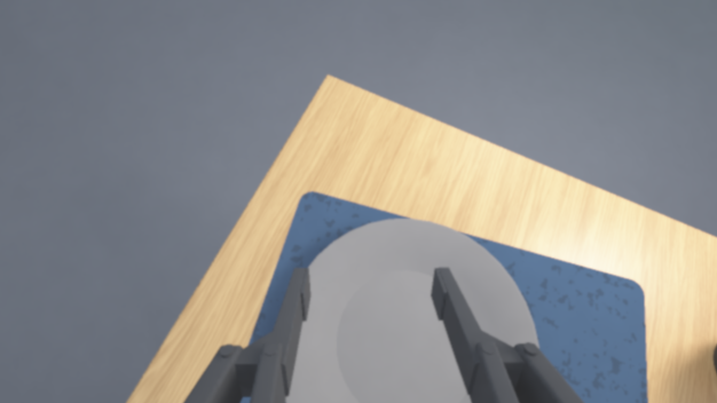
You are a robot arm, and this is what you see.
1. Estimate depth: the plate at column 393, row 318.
about 330 mm
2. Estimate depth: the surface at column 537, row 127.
about 1427 mm
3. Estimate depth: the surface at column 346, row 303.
about 332 mm
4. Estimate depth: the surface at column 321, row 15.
about 1563 mm
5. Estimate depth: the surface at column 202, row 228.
about 1187 mm
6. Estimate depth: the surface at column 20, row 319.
about 1050 mm
